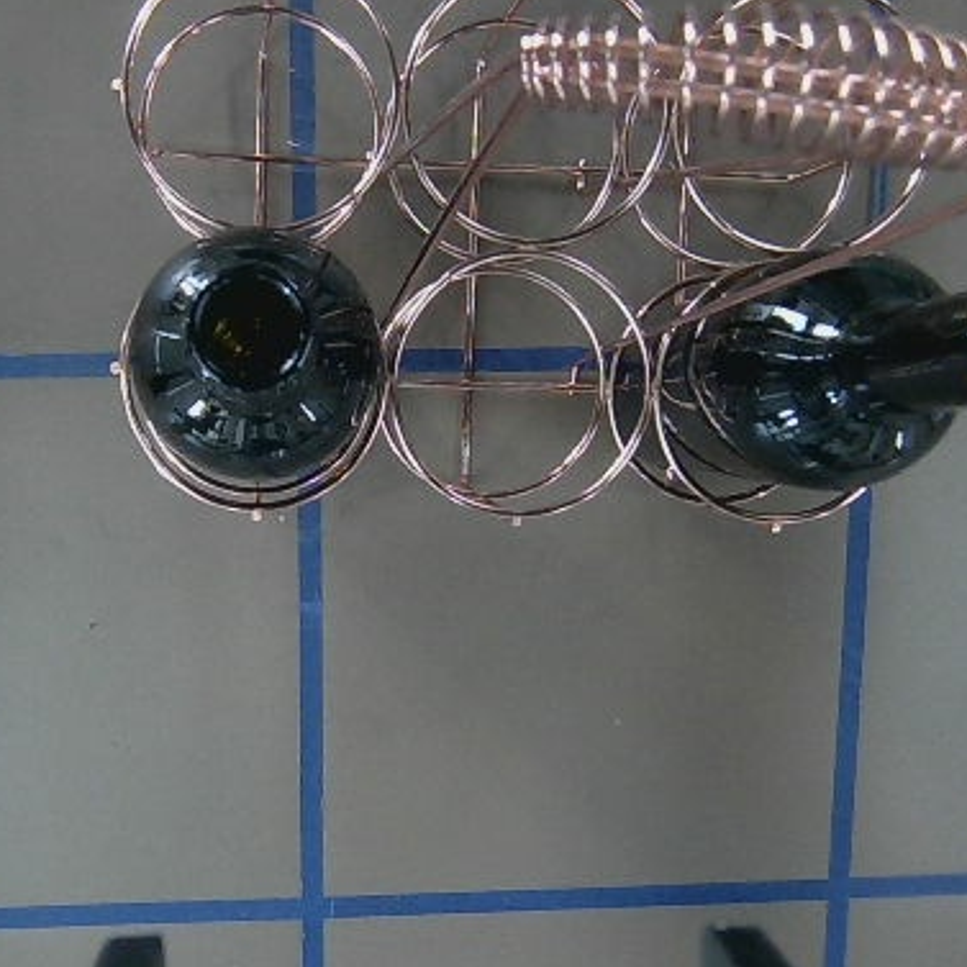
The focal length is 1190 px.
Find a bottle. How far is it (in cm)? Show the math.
Pixel: (834, 378)
Opposite edges: (843, 266), (922, 453)
Size in pixels = sqrt((922 - 843)**2 + (453 - 266)**2) = 203 px
True size ~ 5.7 cm
Depth = focal length * true size / size in pixels = 1190 * 5.7 / 203 = 33.4 cm
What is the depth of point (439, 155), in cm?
48.7
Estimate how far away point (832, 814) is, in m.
0.535
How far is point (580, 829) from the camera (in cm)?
52.9
